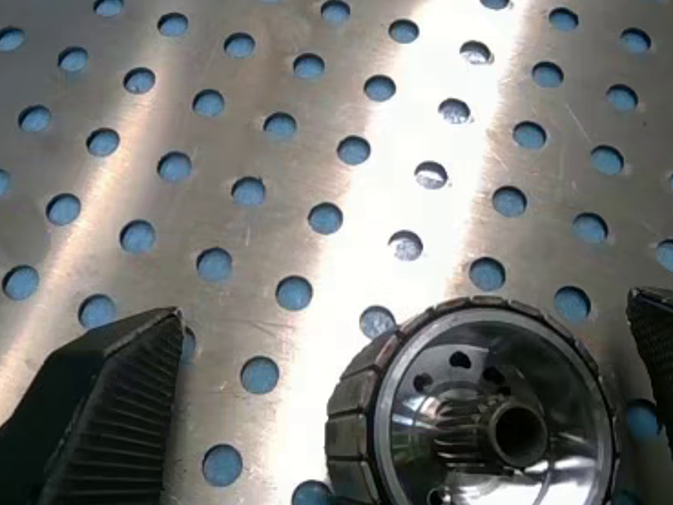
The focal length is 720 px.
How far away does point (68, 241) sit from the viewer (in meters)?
0.123

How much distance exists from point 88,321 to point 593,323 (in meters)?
0.083

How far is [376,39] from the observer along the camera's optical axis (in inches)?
5.55

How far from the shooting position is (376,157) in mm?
130

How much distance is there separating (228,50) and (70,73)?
0.031 meters

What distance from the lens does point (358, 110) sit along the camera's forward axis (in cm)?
13.4

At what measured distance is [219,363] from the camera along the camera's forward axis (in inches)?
4.54

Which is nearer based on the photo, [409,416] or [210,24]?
[409,416]

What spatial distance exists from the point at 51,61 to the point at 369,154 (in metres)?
0.066

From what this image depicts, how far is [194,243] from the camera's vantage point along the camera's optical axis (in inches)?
4.85

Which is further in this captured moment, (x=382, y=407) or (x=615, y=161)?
(x=615, y=161)

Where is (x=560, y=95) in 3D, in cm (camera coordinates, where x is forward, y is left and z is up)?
(13.6, -4.3, 3.0)

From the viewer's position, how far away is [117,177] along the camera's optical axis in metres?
0.128

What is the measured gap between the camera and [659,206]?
0.126 meters

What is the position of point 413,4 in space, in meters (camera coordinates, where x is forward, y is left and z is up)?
(0.145, -0.016, 0.051)

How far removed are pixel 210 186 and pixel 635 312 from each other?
72 mm

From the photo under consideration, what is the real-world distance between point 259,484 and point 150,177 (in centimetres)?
5.6

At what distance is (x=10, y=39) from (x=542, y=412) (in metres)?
0.124

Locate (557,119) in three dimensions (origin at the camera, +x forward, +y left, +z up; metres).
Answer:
(0.134, -0.041, 0.025)

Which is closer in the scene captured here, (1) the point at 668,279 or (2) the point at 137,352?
(2) the point at 137,352

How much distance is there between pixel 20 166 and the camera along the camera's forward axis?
0.130 metres
